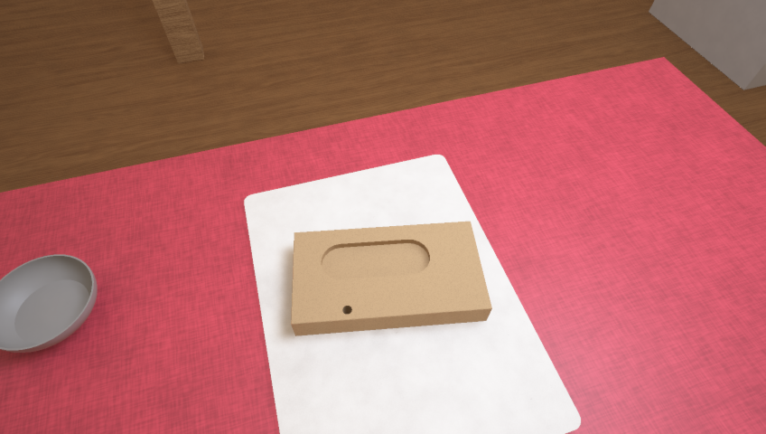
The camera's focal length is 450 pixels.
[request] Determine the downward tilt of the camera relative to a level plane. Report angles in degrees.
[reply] 54 deg
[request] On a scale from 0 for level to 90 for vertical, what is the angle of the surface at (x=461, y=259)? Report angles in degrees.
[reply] 0 deg
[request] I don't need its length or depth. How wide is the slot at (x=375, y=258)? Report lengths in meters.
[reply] 0.043 metres
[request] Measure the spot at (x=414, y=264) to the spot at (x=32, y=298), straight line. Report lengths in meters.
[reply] 0.402 metres
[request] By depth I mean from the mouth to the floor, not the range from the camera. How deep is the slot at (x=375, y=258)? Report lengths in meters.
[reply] 0.008 metres
